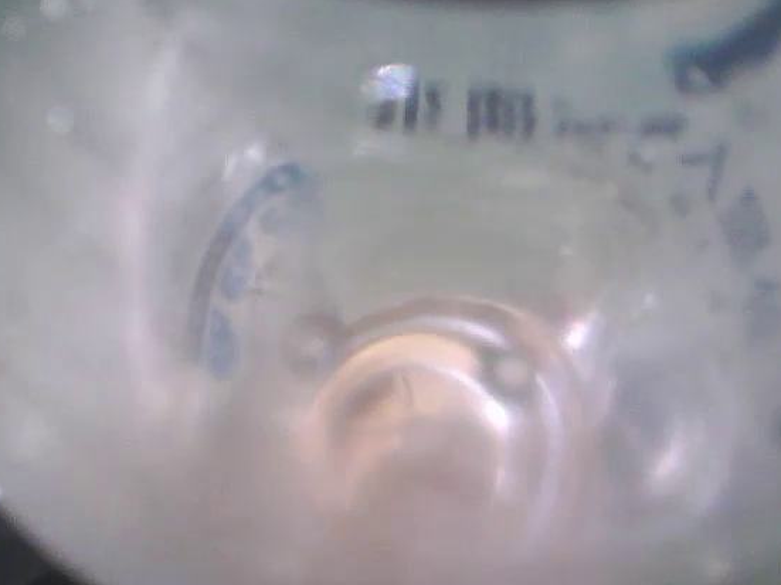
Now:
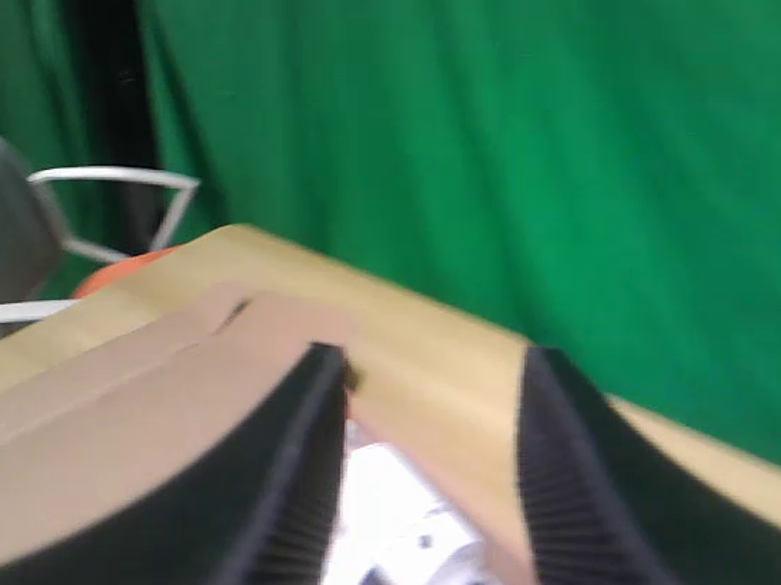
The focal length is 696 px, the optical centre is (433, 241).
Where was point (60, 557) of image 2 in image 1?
on the gripper
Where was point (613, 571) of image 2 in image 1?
on the gripper
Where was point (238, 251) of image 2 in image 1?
out of view
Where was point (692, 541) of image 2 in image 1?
on the gripper
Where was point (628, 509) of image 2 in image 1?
on the gripper
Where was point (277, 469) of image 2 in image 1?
on the gripper
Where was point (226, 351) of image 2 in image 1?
out of view
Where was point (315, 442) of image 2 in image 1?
on the gripper
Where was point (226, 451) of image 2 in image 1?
on the gripper
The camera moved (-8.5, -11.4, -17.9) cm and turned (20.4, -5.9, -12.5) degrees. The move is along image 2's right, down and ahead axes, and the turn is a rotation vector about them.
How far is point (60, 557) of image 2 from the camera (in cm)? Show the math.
Same point in image 1: it moves with the camera, so can't triangulate
Depth: about 6.0 cm
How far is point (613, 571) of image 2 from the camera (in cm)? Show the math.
Same point in image 1: it moves with the camera, so can't triangulate
Depth: about 7.0 cm
